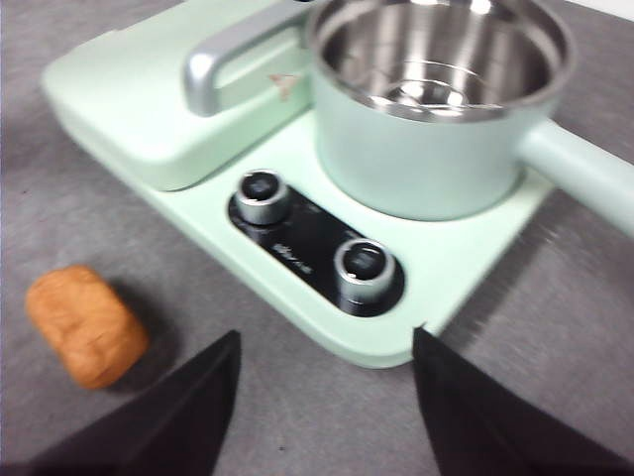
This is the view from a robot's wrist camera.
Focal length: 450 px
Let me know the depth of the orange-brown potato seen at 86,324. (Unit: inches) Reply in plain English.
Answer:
The distance between the lens and the orange-brown potato seen at 86,324 is 10.2 inches.
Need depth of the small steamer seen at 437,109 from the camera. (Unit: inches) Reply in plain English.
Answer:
The range from the camera to the small steamer seen at 437,109 is 8.9 inches.
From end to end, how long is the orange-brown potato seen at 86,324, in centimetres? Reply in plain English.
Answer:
A ruler laid along the orange-brown potato seen at 86,324 would read about 8.2 centimetres.
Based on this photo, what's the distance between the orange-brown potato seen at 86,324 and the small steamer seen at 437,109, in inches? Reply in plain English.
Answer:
The orange-brown potato seen at 86,324 and the small steamer seen at 437,109 are 9.0 inches apart.
